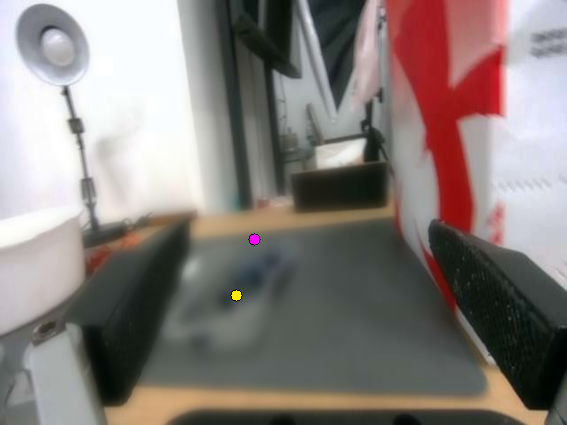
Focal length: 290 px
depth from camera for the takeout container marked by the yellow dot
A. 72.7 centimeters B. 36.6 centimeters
B
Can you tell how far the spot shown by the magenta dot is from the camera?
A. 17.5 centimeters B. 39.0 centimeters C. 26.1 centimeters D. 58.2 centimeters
D
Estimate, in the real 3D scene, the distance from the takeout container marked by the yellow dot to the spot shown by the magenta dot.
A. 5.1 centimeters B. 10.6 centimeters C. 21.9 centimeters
C
